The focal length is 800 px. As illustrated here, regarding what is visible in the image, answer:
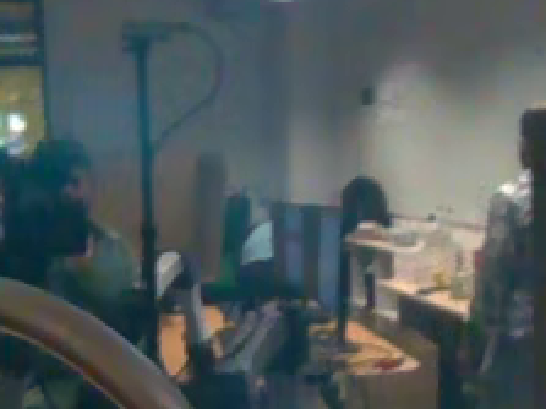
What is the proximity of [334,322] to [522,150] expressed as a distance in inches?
7.92

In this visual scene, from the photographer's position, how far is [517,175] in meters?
0.63

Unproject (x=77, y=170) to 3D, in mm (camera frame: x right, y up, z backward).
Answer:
(-136, 23, -549)

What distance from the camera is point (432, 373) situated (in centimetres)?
61.2

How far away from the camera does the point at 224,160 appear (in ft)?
1.89

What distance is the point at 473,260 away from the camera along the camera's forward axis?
24.50 inches

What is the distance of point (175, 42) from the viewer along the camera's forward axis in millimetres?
569

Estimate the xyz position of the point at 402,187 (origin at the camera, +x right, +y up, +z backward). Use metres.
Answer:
(0.097, 0.012, -0.609)

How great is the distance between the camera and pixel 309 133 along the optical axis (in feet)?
1.94

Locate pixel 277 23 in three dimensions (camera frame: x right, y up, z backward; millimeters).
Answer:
(3, 130, -589)

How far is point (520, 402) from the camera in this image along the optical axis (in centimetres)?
63.1

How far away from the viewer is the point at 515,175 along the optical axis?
24.86 inches

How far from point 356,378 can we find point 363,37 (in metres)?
0.25

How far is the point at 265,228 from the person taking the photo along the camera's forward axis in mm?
582
